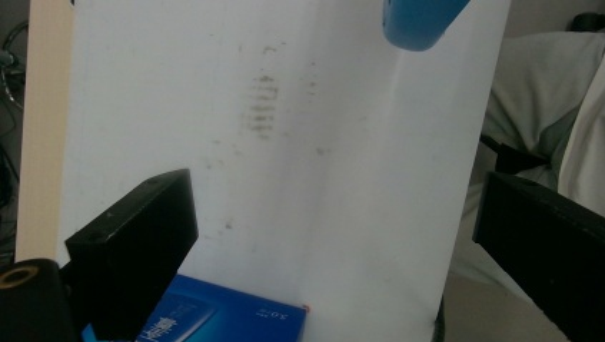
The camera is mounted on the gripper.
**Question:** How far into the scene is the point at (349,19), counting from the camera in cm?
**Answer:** 33.7 cm.

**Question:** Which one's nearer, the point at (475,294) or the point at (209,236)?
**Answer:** The point at (209,236).

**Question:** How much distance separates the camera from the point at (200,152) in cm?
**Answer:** 37.9 cm.

